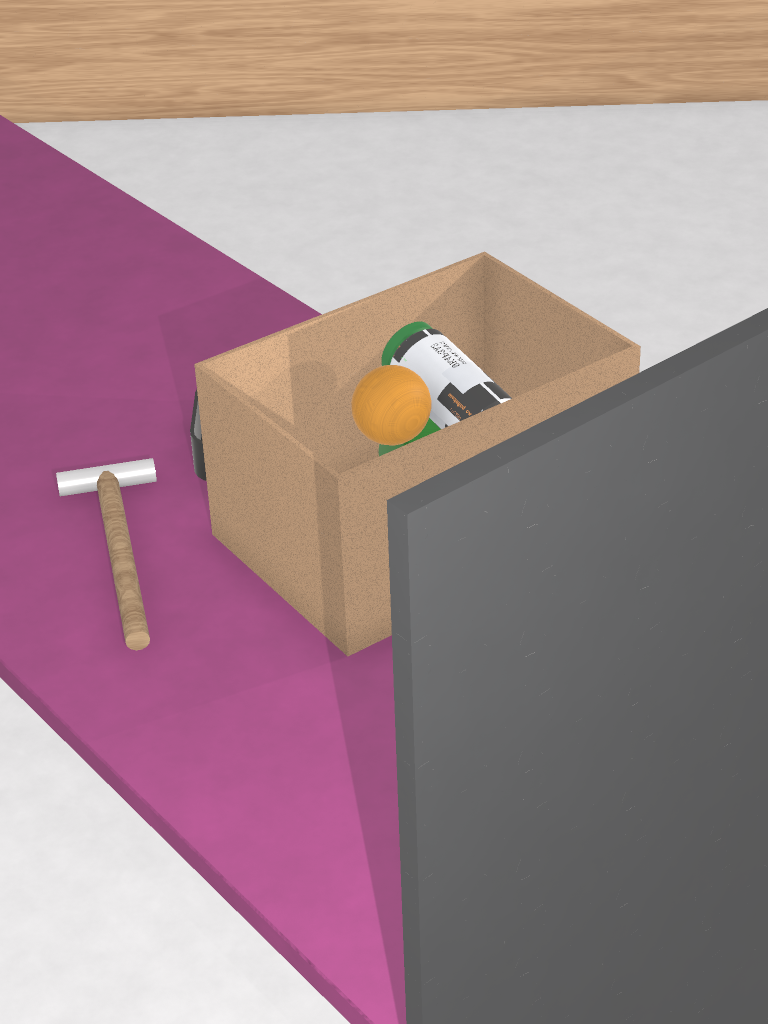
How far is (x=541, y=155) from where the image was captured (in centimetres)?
461.3

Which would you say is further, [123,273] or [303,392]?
[123,273]

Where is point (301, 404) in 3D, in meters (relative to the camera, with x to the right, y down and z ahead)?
(-0.090, -0.117, 2.095)

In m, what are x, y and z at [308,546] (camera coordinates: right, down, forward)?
(-0.075, 0.034, 1.923)

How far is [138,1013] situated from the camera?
8.462 ft

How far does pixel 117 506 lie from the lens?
83.56 inches

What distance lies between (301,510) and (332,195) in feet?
8.784

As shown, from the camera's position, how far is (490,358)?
2.221 m

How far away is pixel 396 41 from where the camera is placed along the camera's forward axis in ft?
15.511

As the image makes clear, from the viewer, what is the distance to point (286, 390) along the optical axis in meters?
2.072

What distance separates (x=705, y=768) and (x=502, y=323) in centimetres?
74.4

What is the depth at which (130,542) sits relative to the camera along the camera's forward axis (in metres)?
2.083

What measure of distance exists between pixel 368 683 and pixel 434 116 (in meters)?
3.123

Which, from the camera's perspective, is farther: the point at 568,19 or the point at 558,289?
the point at 568,19

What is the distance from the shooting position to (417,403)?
1.954 m

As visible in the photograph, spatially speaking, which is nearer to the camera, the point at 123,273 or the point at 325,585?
the point at 325,585

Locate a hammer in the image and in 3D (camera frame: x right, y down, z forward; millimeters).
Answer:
[117,534], at (-287, 24, 2079)

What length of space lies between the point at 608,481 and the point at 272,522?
0.721 meters
